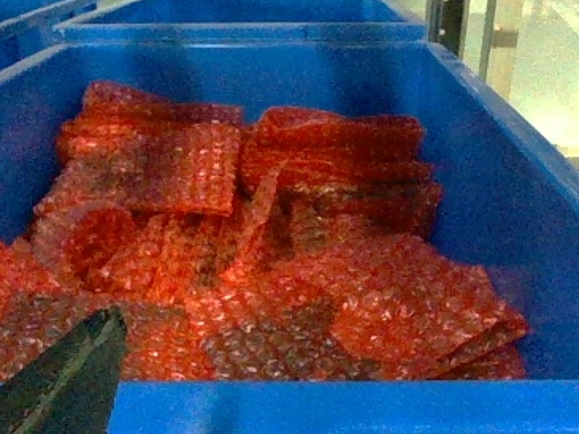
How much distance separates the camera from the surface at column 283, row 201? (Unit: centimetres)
About 48 centimetres
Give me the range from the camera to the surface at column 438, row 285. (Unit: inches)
About 12 inches
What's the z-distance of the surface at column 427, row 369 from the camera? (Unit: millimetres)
About 287 millimetres
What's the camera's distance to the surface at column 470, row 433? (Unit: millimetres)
About 145 millimetres
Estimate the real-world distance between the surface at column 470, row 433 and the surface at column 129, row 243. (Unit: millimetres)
About 294 millimetres
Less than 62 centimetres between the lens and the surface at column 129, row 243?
Yes
